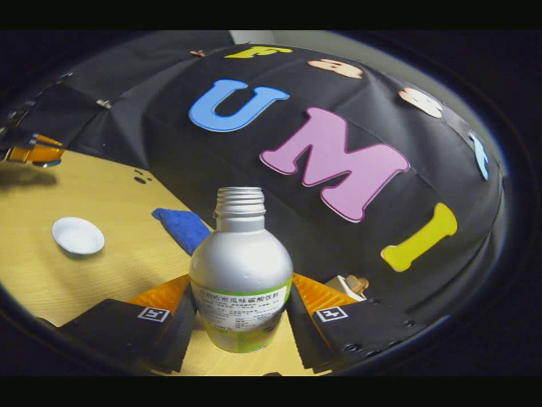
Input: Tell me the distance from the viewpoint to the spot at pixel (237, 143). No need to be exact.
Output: 51 cm.
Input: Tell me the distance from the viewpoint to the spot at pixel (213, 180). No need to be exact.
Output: 55 cm.
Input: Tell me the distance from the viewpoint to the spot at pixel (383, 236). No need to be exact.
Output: 46 cm.
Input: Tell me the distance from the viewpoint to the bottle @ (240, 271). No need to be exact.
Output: 8 cm.
